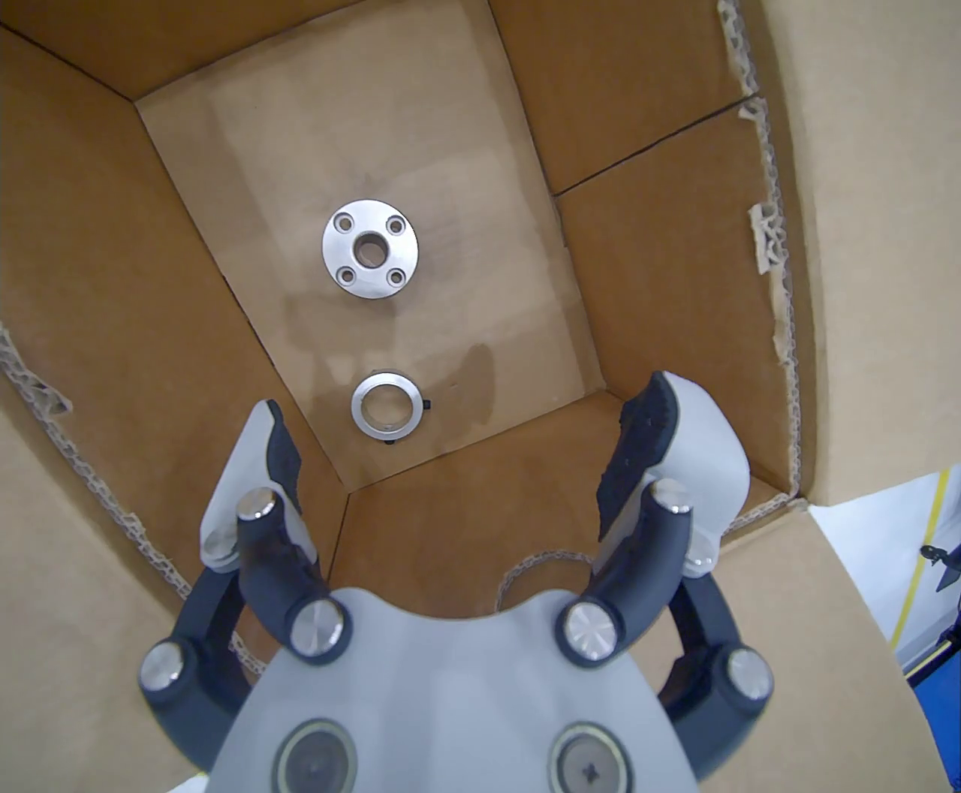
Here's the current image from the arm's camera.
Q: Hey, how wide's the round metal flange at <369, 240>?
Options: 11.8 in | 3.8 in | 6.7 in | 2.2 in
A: 2.2 in
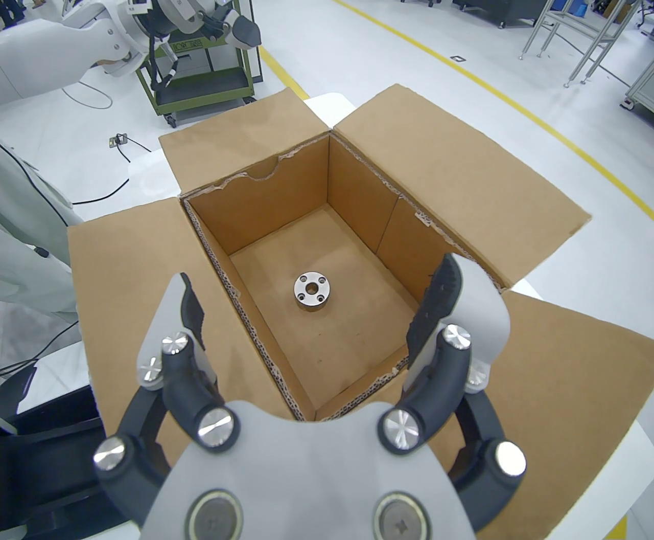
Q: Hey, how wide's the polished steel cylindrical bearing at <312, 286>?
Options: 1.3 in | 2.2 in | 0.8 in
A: 2.2 in
